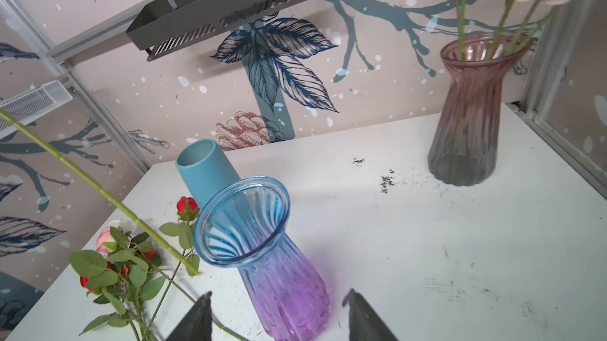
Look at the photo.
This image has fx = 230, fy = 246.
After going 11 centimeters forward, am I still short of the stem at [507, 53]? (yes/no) yes
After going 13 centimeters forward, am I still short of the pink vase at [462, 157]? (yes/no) yes
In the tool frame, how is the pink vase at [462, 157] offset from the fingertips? 316 millimeters to the right, 67 millimeters down, 298 millimeters forward
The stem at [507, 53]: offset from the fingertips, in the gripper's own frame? 300 millimeters to the right, 85 millimeters up, 268 millimeters forward
